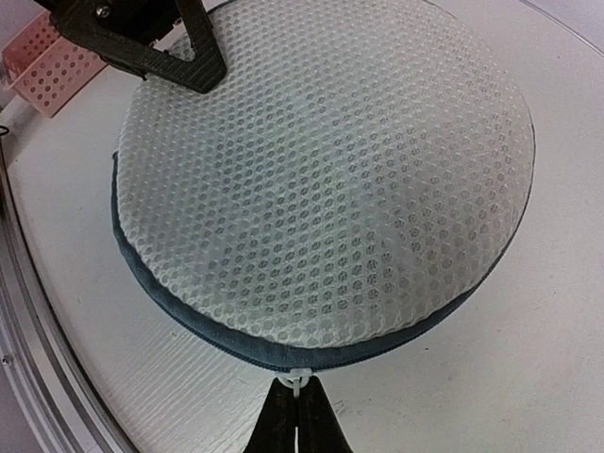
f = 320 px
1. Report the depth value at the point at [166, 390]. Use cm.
20.6 cm.
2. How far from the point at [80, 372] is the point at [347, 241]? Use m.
0.256 m.
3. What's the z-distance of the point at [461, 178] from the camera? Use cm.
9.9 cm.
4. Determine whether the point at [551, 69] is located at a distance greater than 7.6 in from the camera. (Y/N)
Y.
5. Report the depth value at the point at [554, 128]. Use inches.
9.5 in.
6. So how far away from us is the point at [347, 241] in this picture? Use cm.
10.0 cm.
